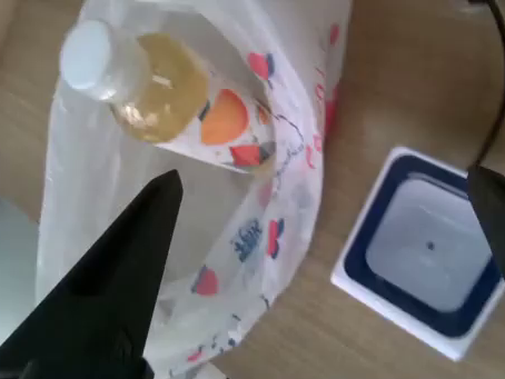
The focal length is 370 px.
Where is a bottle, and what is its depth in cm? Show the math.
Location: (179, 107)
Opposite edges: (137, 137), (197, 57)
Size in the image = √((197 - 137)² + (137 - 57)²) = 100 px
True size ≈ 5.9 cm
Distance from the camera = focal length × true size / size in the image = 370 × 5.9 / 100 = 21.8 cm
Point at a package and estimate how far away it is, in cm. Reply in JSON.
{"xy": [284, 35], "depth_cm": 22.3}
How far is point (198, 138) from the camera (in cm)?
22.3
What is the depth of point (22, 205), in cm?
47.8
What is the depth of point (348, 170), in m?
0.304
